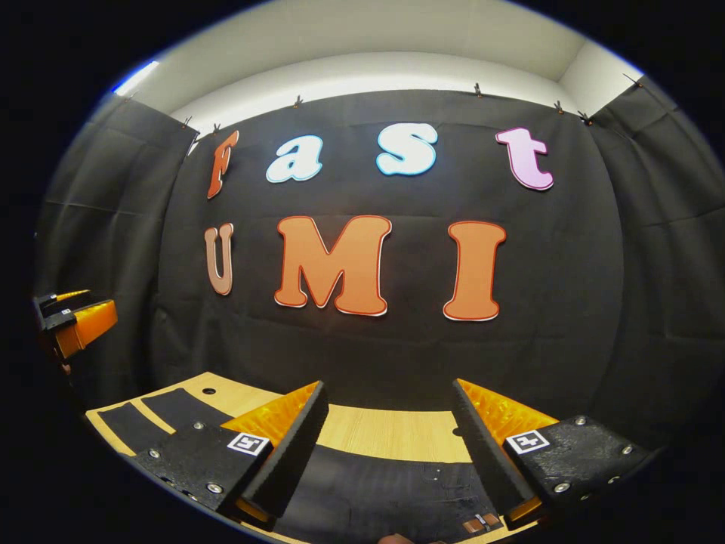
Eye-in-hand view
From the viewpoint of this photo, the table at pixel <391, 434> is 526mm away.
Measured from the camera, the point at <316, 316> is 696mm away.
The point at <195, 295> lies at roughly 844mm from the camera.
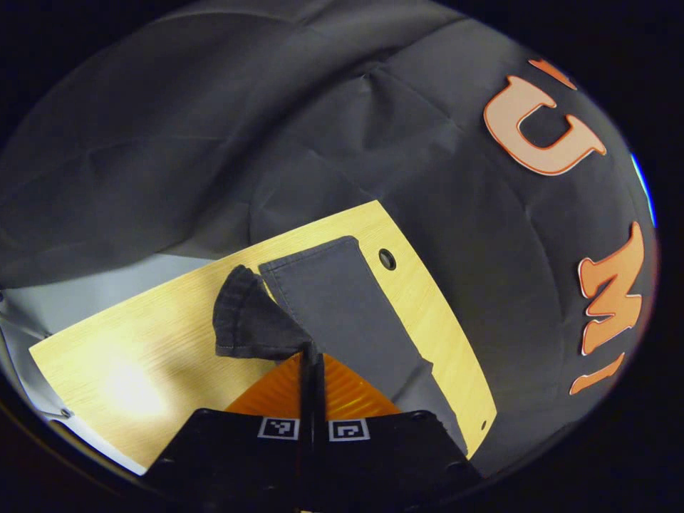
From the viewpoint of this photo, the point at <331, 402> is 81mm away.
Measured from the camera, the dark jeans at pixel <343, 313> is 362mm away.
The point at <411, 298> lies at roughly 513mm from the camera.
